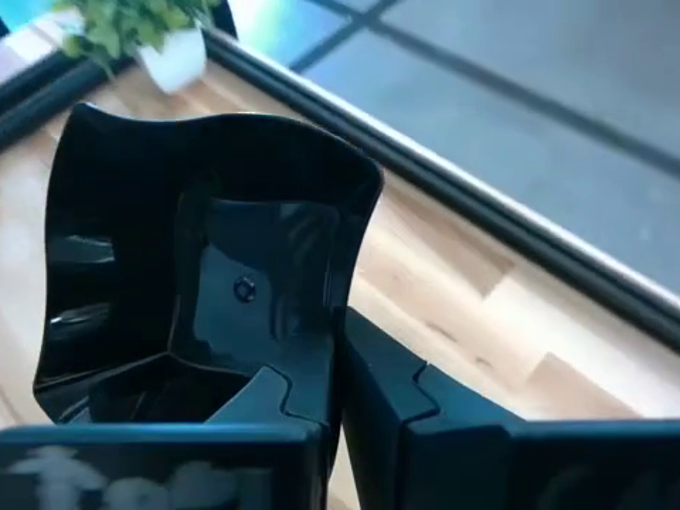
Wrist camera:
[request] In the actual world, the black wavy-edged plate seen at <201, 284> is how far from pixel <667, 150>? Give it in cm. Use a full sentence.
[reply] Measured point to point, the black wavy-edged plate seen at <201, 284> and pixel <667, 150> are 181.3 cm apart.
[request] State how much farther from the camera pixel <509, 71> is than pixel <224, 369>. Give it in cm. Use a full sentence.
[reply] Pixel <509, 71> sits deeper in the scene than pixel <224, 369>, by 161.9 cm.
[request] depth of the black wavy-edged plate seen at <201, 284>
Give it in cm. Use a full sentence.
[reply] In this image, the depth of the black wavy-edged plate seen at <201, 284> is roughly 12.9 cm.
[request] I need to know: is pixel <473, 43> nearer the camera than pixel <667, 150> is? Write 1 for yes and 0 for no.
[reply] 0
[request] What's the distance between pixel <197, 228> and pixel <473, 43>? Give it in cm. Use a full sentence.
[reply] distance from pixel <197, 228> to pixel <473, 43> is roughly 196.9 cm
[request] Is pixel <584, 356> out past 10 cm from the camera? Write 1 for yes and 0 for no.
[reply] 1
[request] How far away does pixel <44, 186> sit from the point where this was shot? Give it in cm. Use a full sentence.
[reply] Pixel <44, 186> has a depth from the camera of 42.1 cm.
